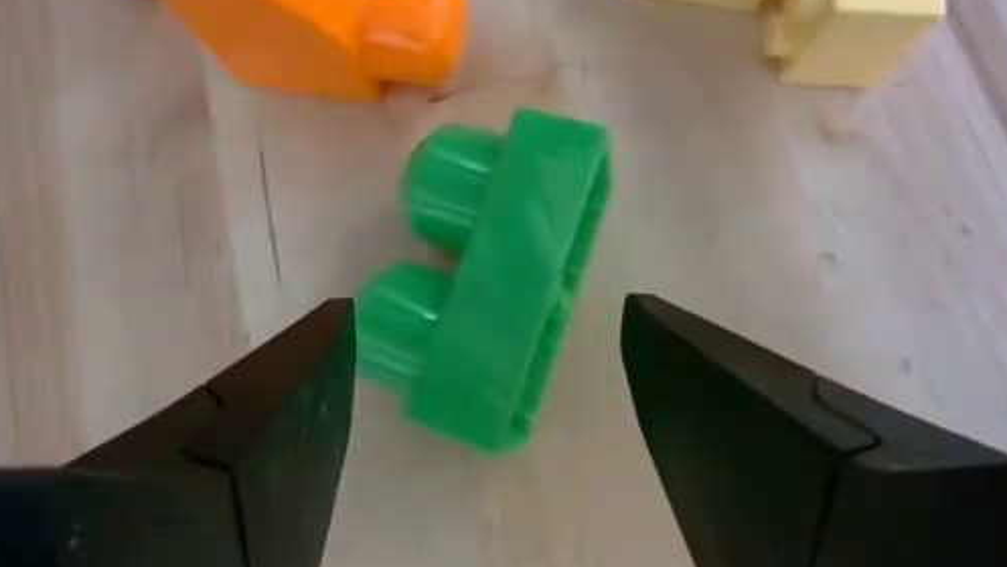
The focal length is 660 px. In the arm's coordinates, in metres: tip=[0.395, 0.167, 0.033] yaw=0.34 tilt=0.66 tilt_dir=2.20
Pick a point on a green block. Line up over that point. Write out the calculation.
Green block: at (495, 274)
Going straight down, the gripper lands at: (510, 336)
Gap right in the picture ~ -0.002 m
Gap up in the picture ~ 0.011 m
Picture right, in the arm's axes = (cos(yaw), sin(yaw)) = (cos(0.34), sin(0.34)) = (0.943, 0.333)
Picture up, in the arm's axes = (-sin(yaw), cos(yaw)) = (-0.333, 0.943)
Move = gap right * picture right + gap up * picture up = -0.002 * (0.943, 0.333) + 0.011 * (-0.333, 0.943) = (-0.006, 0.010) m
New position = tip + move = (0.395, 0.167) + (-0.006, 0.010) = (0.389, 0.177) m
Distance to move = sqrt((-0.006)**2 + 0.010**2) = 0.012 m
Lined up before the move (within 0.02 m)? 0.012 < 0.02, so yes
